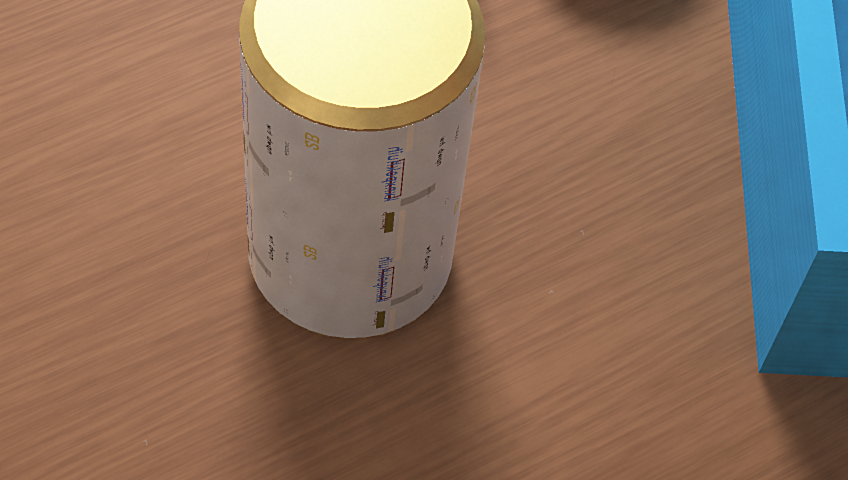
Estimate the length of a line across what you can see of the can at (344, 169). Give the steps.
Real span ≈ 6.3 cm
Edge pixels: (245, 169), (465, 169)
Span in the image = 465 − 245 = 220 px
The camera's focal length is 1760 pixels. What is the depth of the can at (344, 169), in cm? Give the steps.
Depth = focal length × real span ÷ span in the image = 1760 × 6.3 ÷ 220 = 50.4 cm
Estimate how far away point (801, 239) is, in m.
0.516
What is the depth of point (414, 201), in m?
0.493
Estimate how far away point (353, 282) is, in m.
0.522
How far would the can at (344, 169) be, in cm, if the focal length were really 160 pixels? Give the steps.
Depth = focal length × real span ÷ span in the image = 160 × 6.3 ÷ 220 = 4.6 cm
